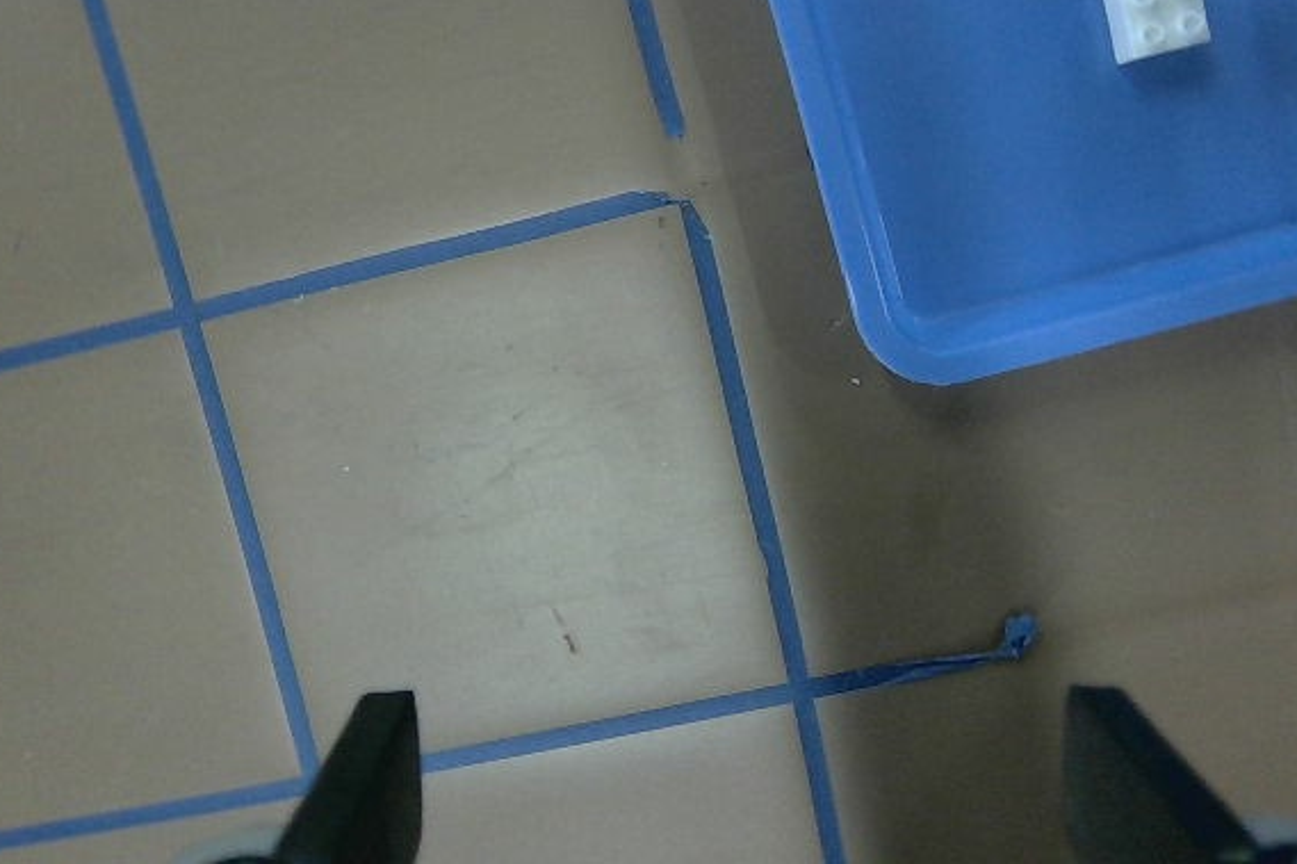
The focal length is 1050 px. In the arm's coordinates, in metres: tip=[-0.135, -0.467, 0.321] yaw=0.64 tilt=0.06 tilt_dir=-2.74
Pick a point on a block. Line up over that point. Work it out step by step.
Block: at (1156, 7)
Where the gripper would land: (733, 380)
Gap right in the image ≈ 0.177 m
Gap up in the image ≈ 0.160 m
Image right, in the arm's axes = (cos(yaw), sin(yaw)) = (cos(0.64), sin(0.64)) = (0.802, 0.597)
Image up, in the arm's axes = (-sin(yaw), cos(yaw)) = (-0.597, 0.802)
Move = gap right × image right + gap up × image up = 0.177 × (0.802, 0.597) + 0.160 × (-0.597, 0.802) = (0.046, 0.234) m
Target = tip + move = (-0.135, -0.467) + (0.046, 0.234) = (-0.089, -0.233) m
Length of the move = √(0.046² + 0.234²) = 0.238 m
Lined up before the move (within 0.02 m)? 0.238 ≥ 0.02, so no
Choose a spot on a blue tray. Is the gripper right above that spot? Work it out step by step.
Blue tray: at (1040, 201)
Where the gripper would land: (733, 380)
Gap right in the image ≈ 0.136 m
Gap up in the image ≈ 0.079 m
Image right, in the arm's axes = (cos(yaw), sin(yaw)) = (cos(0.64), sin(0.64)) = (0.802, 0.597)
Image up, in the arm's axes = (-sin(yaw), cos(yaw)) = (-0.597, 0.802)
Move = gap right × image right + gap up × image up = 0.136 × (0.802, 0.597) + 0.079 × (-0.597, 0.802) = (0.062, 0.145) m
Target = tip + move = (-0.135, -0.467) + (0.062, 0.145) = (-0.073, -0.322) m
Length of the move = √(0.062² + 0.145²) = 0.158 m
Lined up (within 0.02 m)? 0.158 ≥ 0.02, so no
